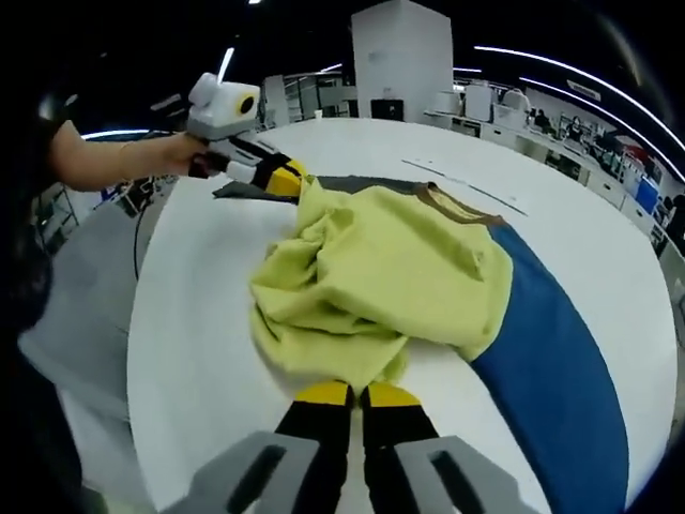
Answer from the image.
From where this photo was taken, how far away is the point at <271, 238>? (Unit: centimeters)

25.7 cm.

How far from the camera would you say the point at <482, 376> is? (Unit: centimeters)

12.3 cm.

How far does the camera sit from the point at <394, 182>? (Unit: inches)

13.4 in.

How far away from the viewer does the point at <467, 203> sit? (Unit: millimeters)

288 mm.

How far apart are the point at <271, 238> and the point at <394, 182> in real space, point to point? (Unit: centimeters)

21.3 cm.

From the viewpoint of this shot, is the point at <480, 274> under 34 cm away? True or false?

True.

